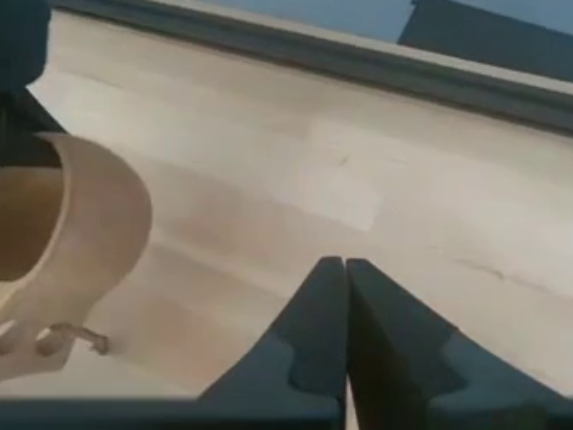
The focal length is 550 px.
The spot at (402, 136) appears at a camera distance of 14.9 in.
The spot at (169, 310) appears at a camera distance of 15.6 in.
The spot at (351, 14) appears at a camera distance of 53.2 in.
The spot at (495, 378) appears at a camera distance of 2.4 in.
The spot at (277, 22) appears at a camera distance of 16.4 in.
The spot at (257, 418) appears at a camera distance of 1.4 in.
